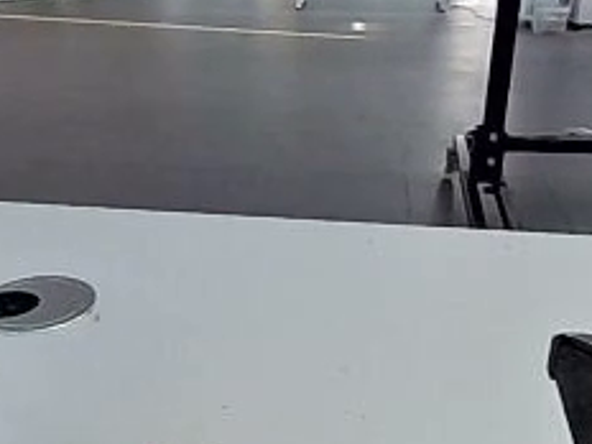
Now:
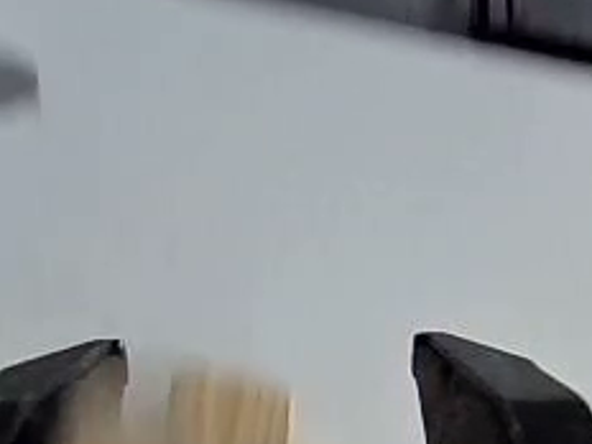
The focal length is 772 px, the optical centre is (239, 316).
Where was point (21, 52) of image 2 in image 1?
[79, 281]
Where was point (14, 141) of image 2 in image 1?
[77, 341]
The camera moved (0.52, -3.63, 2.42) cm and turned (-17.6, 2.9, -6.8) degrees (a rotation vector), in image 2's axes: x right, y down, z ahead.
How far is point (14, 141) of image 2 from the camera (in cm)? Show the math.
Match in image 1: (77, 341)
Lens distortion: small
With the camera's turn undone = (77, 341) rotated by (17.6, -2.9, 6.8) degrees = (40, 74)
Shift in y = 74 - 141 = -67 px
Pixels from centre = 74 - 316 = -242 px
Depth = (focal length * move down - pixels from centre * move ahead) / shift = (772 * (-3.63) - (-242) * 2.42) / (-67) = (-2802.36 - (-585.64)) / (-67) = -2216.72 / (-67) = 33.1 cm
